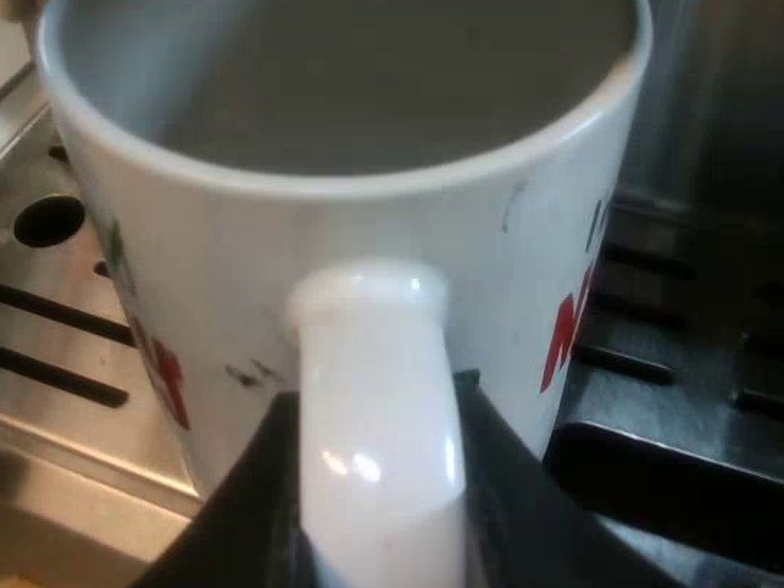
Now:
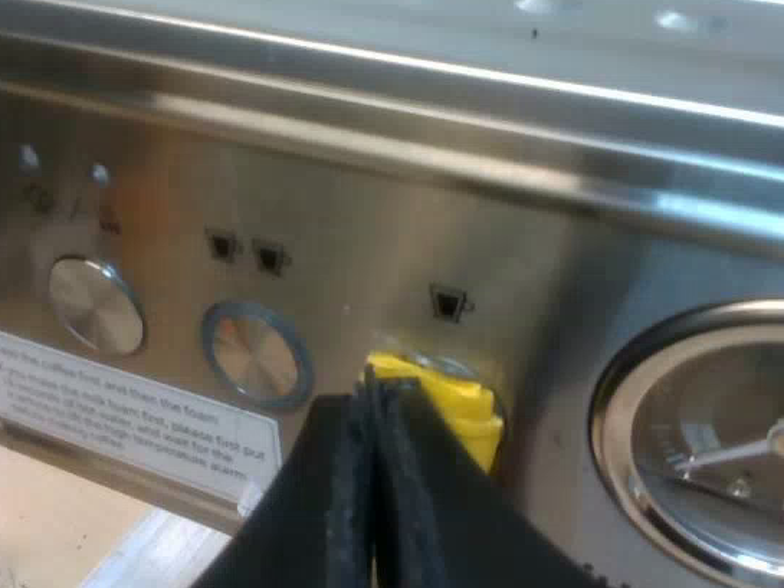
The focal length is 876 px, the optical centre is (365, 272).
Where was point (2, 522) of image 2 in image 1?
out of view
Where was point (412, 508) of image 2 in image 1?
on the gripper
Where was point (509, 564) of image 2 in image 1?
on the gripper
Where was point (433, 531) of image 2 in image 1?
on the gripper
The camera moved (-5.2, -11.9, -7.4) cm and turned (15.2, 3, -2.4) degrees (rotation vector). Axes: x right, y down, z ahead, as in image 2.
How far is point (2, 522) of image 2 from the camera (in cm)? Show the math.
Match in image 1: out of view, so can't triangulate
Depth ≈ 44.5 cm
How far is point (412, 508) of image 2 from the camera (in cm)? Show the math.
Match in image 1: it moves with the camera, so can't triangulate
Depth ≈ 8.7 cm
